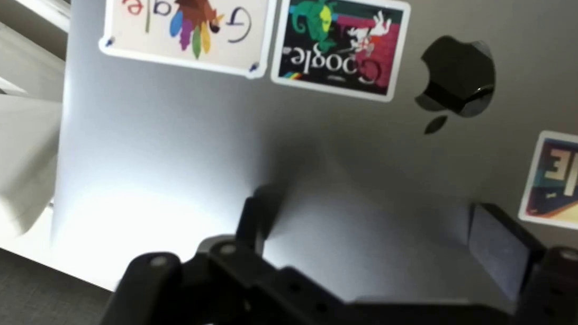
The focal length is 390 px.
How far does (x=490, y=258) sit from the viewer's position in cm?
14.2

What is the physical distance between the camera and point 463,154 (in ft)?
0.494

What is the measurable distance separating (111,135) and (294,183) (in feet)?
0.248

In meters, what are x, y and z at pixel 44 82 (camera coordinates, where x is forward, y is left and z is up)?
(0.225, 0.138, 0.045)

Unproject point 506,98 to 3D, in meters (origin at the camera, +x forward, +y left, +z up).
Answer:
(0.144, -0.082, 0.024)

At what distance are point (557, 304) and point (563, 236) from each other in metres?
0.088

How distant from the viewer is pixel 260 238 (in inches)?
5.34

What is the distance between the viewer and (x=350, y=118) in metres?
0.150

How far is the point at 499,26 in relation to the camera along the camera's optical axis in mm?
139

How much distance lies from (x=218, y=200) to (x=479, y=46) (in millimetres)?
116

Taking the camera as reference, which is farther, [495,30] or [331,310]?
[495,30]

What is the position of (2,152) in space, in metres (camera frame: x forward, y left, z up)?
(0.178, 0.128, 0.004)

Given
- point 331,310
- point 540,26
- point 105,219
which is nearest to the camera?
point 331,310

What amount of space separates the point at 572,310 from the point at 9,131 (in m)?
0.227

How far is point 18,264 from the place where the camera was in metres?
0.445

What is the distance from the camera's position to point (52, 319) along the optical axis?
1.407 ft

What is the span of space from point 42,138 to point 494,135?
0.201m

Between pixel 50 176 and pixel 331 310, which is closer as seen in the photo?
pixel 331 310

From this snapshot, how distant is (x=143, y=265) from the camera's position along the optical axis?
10.4 cm

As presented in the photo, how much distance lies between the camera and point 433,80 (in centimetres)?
14.5

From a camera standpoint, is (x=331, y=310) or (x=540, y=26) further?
(x=540, y=26)

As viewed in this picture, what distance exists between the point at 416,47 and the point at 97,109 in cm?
12.5

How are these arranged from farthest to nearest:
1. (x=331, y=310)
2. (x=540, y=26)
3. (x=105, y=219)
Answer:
(x=105, y=219) → (x=540, y=26) → (x=331, y=310)
